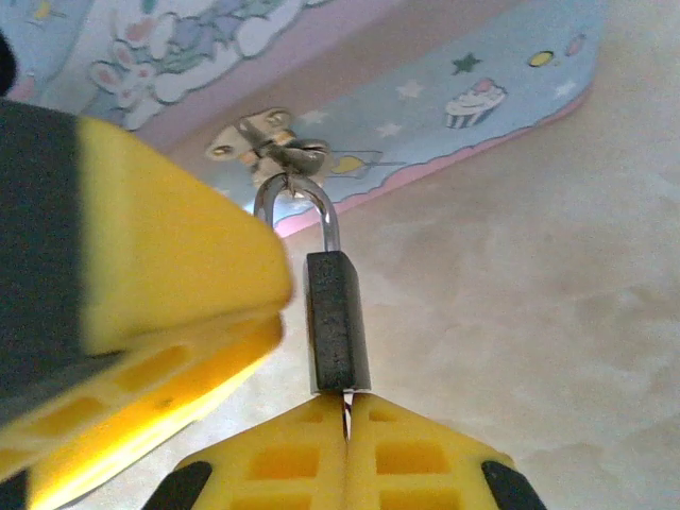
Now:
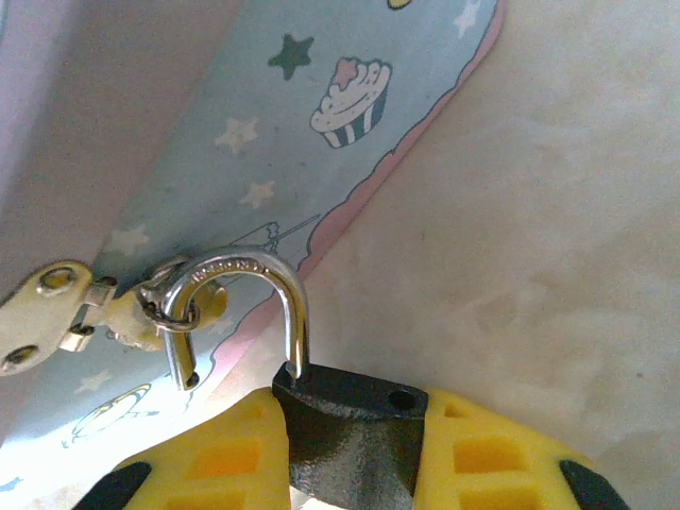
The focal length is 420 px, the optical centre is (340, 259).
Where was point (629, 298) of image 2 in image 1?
out of view
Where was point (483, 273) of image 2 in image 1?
[593, 276]
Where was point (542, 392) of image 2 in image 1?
[618, 372]
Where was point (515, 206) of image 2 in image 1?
[632, 234]
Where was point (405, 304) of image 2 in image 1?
[519, 285]
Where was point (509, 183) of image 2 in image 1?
[631, 216]
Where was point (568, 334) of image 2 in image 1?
[650, 334]
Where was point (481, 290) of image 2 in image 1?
[588, 288]
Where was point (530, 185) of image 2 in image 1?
[648, 221]
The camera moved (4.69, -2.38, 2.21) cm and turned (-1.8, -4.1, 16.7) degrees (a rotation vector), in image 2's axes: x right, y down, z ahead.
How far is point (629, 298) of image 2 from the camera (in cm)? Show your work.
Same point in image 1: out of view, so can't triangulate
Estimated depth ≈ 7.7 cm
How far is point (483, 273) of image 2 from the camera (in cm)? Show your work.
Same point in image 1: (593, 276)
Lens distortion: small
Corrected for the turn = (593, 276) rotated by (1.8, 4.1, -16.7) degrees = (628, 182)
Shift in x = 628 − 483 = 145 px
Pixels from centre = 628 − 340 = 288 px
Depth = (focal length × move right − pixels from centre × move ahead) / shift = (420 × 4.69 − 288 × 2.21) / 145 = (1969.8 − 636.48) / 145 = 1333.32 / 145 = 9.2 cm
